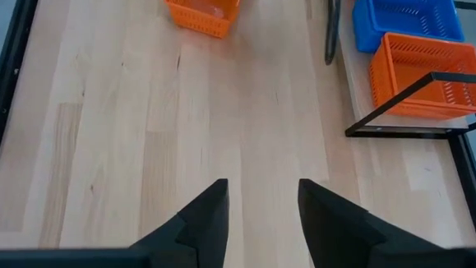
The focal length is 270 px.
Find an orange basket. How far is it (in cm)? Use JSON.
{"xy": [205, 16], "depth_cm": 42.9}
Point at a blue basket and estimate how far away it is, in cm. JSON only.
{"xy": [419, 17], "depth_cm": 48.4}
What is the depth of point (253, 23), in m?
0.498
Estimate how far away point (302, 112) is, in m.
0.455
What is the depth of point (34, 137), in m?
0.380
